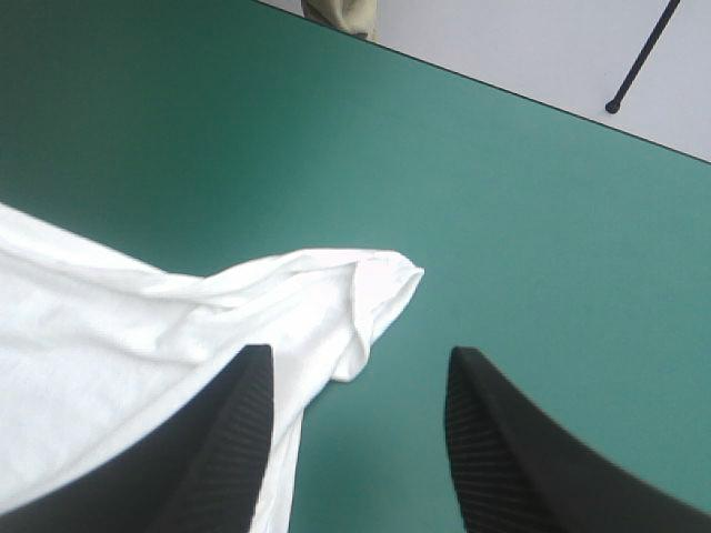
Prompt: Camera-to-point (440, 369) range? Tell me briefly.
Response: Roughly 34.4cm from the viewpoint.

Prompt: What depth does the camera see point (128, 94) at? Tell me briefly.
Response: Around 39.5cm.

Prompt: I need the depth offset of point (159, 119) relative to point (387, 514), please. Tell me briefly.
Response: About 7.5cm.

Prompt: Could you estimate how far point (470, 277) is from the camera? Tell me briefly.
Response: Estimated at 36.6cm.

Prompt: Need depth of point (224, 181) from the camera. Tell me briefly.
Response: The depth is 37.7cm.

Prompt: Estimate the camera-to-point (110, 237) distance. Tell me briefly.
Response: Point (110, 237) sits about 35.7cm away.

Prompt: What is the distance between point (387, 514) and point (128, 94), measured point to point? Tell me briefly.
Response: Roughly 32.6cm in a straight line.

